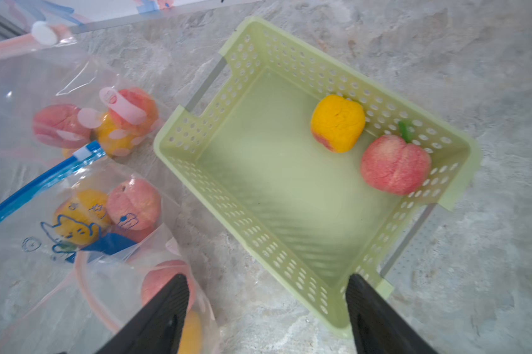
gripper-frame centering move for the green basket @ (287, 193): right: 2.5cm / down: 8.6cm
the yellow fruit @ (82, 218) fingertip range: 26.9cm
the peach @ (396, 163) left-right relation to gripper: right
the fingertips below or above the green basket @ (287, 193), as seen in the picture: below
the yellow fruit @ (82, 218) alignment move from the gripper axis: left: 22.2cm / down: 7.6cm
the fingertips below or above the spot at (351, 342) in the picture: above
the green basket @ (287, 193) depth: 31.2cm
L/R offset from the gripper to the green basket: right: 2.5cm
